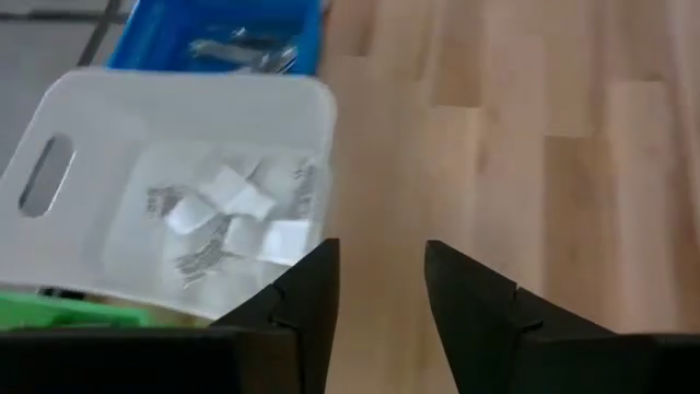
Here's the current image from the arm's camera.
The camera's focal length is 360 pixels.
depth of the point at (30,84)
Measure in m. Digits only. 1.559
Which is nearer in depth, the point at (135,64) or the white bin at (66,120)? white bin at (66,120)
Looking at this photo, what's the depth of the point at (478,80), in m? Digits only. 0.273
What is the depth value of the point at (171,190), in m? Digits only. 0.276
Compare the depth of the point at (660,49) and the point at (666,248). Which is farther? point at (660,49)
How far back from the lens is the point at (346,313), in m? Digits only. 0.231
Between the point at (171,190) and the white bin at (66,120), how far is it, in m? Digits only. 0.080
